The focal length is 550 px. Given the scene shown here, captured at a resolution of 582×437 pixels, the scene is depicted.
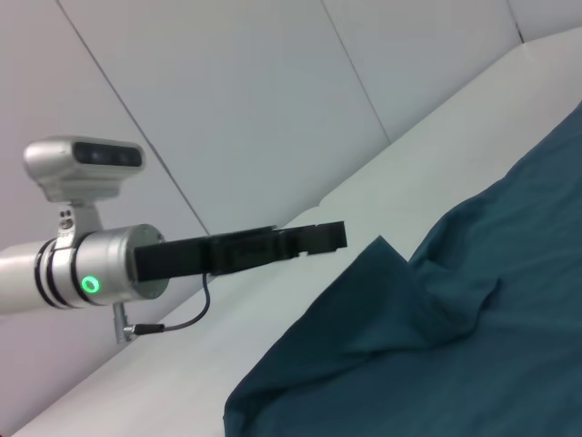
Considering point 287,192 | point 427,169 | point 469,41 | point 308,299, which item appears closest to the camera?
point 308,299

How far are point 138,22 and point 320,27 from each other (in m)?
0.311

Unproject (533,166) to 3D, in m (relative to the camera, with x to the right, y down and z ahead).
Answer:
(0.273, -0.063, 0.640)

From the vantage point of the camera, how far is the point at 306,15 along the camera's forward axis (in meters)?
0.940

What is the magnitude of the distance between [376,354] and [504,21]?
90.8 cm

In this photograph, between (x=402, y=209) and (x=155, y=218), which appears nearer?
(x=402, y=209)

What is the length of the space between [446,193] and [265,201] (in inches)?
13.36

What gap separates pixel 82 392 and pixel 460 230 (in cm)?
55.2

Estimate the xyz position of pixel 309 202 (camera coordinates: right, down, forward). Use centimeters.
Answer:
(2.4, -3.2, 97.7)

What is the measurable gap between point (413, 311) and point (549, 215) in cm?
17.9

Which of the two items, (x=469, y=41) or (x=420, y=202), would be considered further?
(x=469, y=41)

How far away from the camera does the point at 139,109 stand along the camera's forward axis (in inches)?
32.52

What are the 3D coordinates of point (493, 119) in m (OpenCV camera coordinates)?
(0.302, -0.155, 0.851)

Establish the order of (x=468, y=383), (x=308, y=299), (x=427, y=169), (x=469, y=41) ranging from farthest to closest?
(x=469, y=41)
(x=427, y=169)
(x=308, y=299)
(x=468, y=383)

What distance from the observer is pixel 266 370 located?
0.499 metres

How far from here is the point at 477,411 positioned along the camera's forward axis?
36.8 cm

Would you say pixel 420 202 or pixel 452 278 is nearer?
pixel 452 278

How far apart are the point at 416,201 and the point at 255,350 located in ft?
0.958

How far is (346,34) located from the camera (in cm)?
98.1

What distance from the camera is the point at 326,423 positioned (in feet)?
1.424

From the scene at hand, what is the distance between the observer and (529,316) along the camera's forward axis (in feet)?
1.389

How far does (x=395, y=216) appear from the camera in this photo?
0.728m

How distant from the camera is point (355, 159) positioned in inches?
40.07
